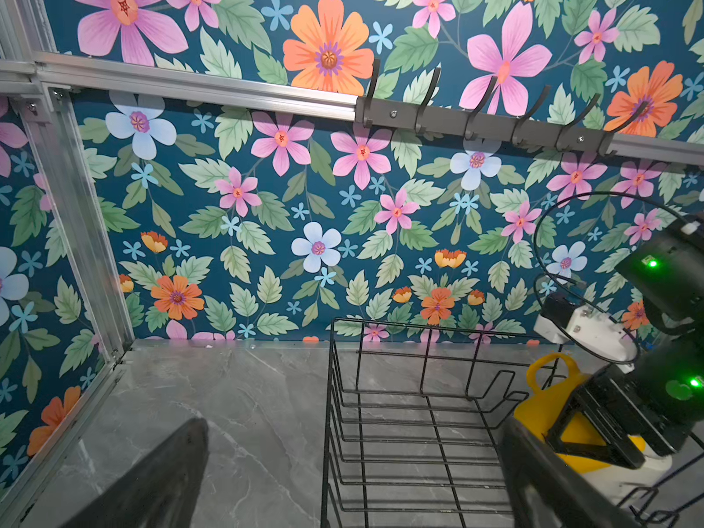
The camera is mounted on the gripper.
Say which is nearer to the lens: pixel x=541, y=179 or pixel x=375, y=117. -> pixel x=375, y=117
Say which is nearer to the lens: pixel x=669, y=434 or pixel x=353, y=228. -> pixel x=669, y=434
Say which is nearer to the lens: pixel x=109, y=110 or pixel x=221, y=295. -> pixel x=109, y=110
